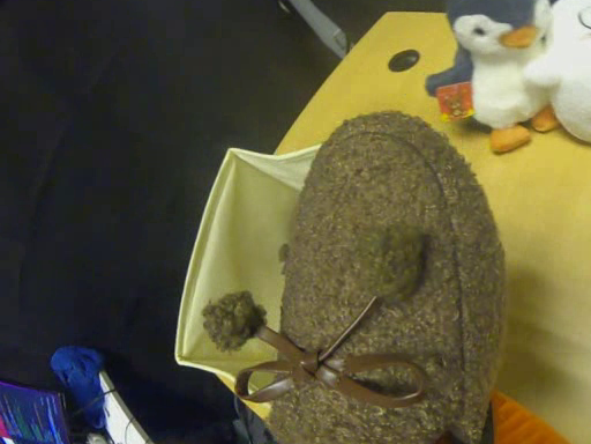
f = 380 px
1. Say which is more distant from the camera: the spot at column 289, row 98 or the spot at column 269, row 175.
the spot at column 289, row 98
2. Say which is more distant from the camera: the spot at column 219, row 406 or the spot at column 387, row 41.
the spot at column 219, row 406
3. Say which is more distant from the camera: the spot at column 192, row 291 or the spot at column 201, row 170.
the spot at column 201, row 170
4. camera to the spot at column 554, row 290 distance pls
(in centimeters) A rough figure will do. Don't use digits.
thirty-one centimetres
5. Can you estimate how far the spot at column 201, row 170 is from the spot at column 269, row 175 (centimeters)? A rough figure will do. Don't use digits.
fifty-three centimetres
6. Roughly how far is the spot at column 554, row 290 from the spot at column 219, row 406 in the actual scene (centimeters)? A rough figure will do. Don't use digits.
one hundred twenty-nine centimetres
